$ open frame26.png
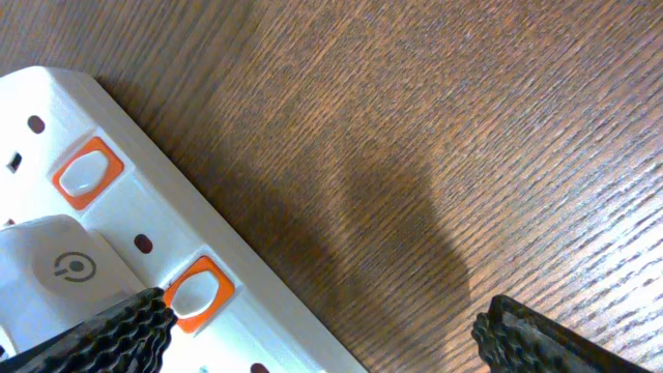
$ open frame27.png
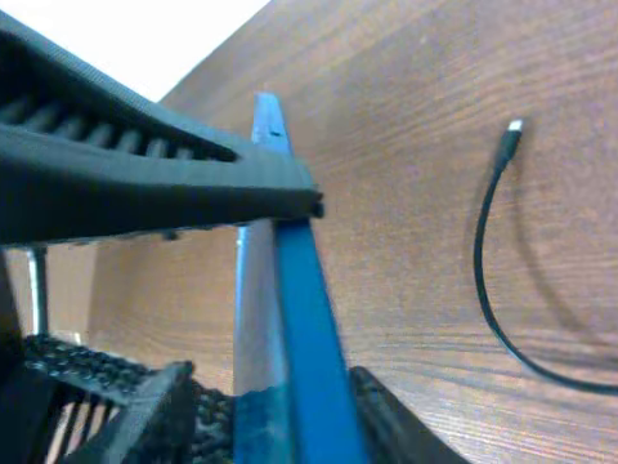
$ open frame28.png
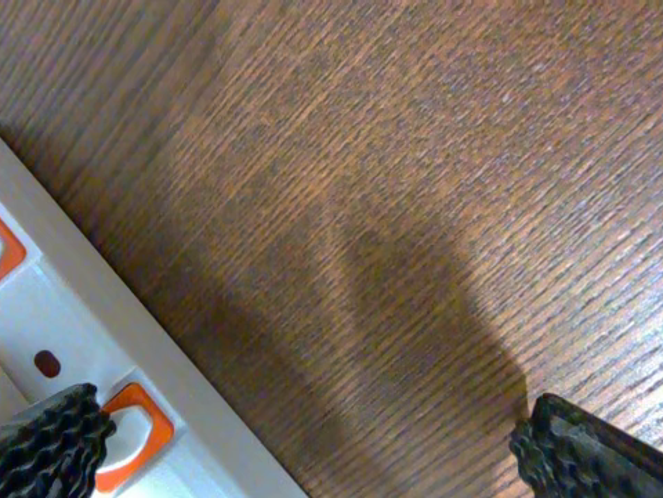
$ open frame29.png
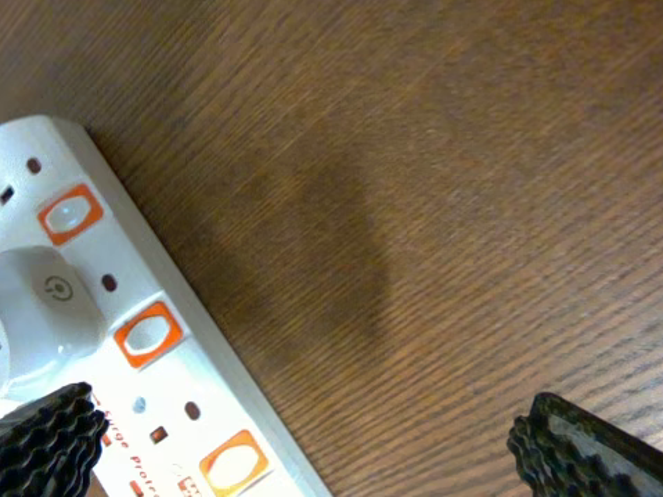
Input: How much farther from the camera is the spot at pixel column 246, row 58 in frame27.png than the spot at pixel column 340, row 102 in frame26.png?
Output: 41.2 cm
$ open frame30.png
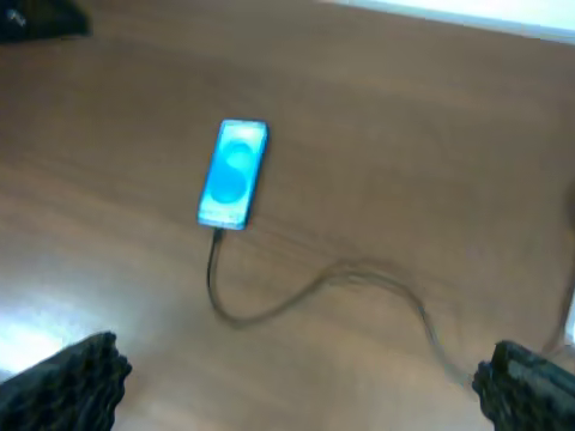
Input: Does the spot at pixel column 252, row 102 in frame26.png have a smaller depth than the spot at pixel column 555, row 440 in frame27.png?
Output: yep
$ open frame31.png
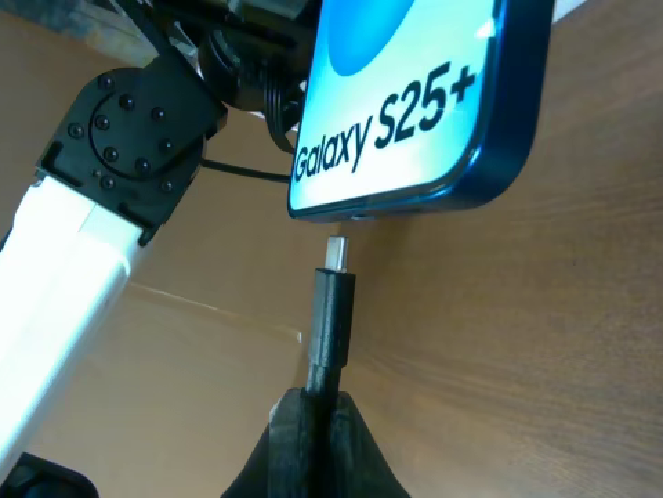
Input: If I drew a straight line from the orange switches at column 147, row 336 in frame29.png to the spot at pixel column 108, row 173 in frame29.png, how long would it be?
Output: 7.0 cm
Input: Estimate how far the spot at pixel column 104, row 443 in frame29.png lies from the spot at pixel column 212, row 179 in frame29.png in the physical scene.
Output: 10.8 cm
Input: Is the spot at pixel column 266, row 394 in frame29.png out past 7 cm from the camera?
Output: yep
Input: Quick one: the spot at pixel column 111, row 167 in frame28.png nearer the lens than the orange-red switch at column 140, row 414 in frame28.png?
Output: nope
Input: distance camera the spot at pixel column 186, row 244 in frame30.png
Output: 57.0 cm
